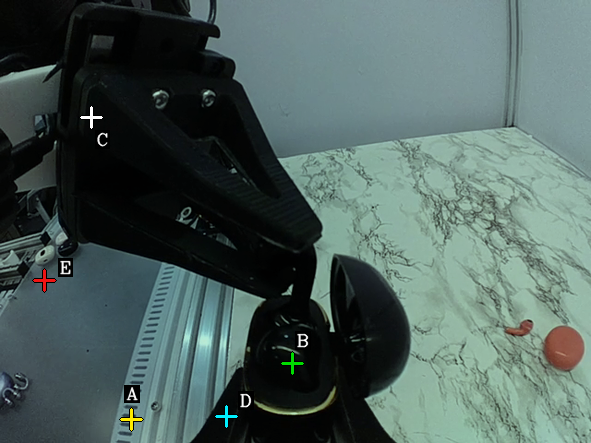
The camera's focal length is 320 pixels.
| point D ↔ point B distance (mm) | 21 |
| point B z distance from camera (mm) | 70 |
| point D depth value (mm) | 67 |
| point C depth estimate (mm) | 78 |
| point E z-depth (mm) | 491 |
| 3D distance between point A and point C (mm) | 327 |
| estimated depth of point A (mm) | 266 |
